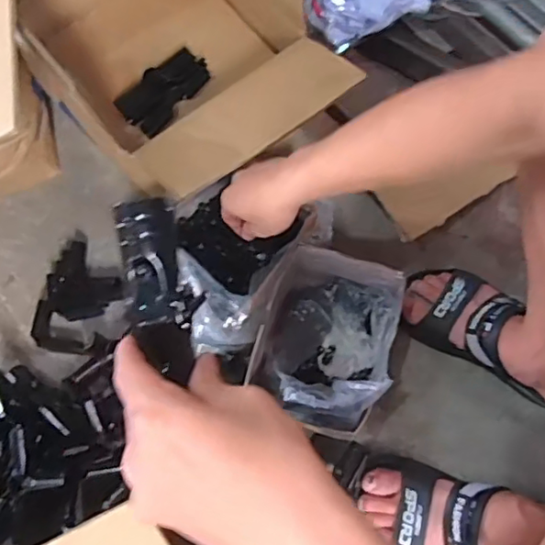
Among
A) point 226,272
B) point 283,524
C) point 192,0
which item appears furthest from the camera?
point 192,0

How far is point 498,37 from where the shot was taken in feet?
2.77

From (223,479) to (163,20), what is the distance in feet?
2.48

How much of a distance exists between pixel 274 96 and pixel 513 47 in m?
0.40

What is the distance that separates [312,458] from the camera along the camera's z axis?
0.28 metres

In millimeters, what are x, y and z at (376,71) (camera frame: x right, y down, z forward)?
(152, -292, 856)

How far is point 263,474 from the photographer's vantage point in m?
0.27

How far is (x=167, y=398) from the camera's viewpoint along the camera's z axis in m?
0.28

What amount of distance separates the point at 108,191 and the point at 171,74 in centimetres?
18.7

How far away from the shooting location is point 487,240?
81.1cm

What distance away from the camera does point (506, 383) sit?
2.445 ft

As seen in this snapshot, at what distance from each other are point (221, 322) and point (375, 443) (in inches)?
9.89

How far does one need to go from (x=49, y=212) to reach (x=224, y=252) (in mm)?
266

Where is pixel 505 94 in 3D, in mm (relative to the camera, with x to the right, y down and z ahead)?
(153, -116, 385)

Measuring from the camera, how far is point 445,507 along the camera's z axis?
0.67 metres

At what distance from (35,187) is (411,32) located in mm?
588

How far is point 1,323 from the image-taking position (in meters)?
0.82

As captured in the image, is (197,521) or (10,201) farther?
(10,201)

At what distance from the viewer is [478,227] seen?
822mm

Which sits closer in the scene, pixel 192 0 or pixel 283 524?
pixel 283 524

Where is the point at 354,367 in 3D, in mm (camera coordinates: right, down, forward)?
(105, 120, 754)

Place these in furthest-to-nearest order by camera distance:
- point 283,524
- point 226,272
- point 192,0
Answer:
point 192,0 > point 226,272 > point 283,524
